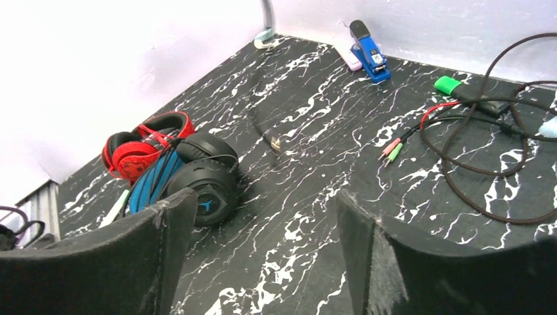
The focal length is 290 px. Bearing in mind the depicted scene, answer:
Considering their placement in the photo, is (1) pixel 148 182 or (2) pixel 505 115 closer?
(2) pixel 505 115

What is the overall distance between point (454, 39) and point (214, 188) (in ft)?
1.481

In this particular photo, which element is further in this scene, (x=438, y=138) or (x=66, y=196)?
(x=66, y=196)

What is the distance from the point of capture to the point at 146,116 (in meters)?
0.787

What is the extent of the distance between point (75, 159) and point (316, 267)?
0.701 metres

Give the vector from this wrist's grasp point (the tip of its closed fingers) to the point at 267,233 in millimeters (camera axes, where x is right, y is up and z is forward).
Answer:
(-9, -84, 246)

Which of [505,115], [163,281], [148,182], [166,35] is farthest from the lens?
[166,35]

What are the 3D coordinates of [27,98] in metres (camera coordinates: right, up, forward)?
(-0.555, 0.137, 0.620)

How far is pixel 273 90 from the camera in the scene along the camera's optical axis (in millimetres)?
630

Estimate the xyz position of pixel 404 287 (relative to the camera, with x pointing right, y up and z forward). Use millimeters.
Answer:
(32, -33, 72)

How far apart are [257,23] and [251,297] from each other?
0.793 metres

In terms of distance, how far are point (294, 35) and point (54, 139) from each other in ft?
2.186

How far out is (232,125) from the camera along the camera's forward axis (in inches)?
23.63

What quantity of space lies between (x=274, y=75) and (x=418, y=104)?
0.340 meters

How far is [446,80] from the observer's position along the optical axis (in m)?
0.441

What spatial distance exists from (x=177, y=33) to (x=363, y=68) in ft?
1.635

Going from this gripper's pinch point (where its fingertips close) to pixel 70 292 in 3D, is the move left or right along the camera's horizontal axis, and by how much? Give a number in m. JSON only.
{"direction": "left", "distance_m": 0.037}

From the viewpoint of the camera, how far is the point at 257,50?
0.795 metres

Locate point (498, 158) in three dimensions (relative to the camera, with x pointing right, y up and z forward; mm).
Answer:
(269, 2, 346)

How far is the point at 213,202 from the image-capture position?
0.397 metres

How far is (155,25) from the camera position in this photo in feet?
2.335

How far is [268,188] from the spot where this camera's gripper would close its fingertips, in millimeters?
300

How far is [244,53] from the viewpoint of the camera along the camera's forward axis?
32.00 inches

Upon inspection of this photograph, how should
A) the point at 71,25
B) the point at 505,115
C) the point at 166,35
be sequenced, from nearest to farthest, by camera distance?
1. the point at 505,115
2. the point at 71,25
3. the point at 166,35

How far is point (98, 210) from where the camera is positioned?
57.2 centimetres

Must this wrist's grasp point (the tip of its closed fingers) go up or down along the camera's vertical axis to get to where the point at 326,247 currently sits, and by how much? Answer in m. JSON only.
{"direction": "down", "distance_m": 0.090}

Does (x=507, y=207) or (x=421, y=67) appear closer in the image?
(x=507, y=207)
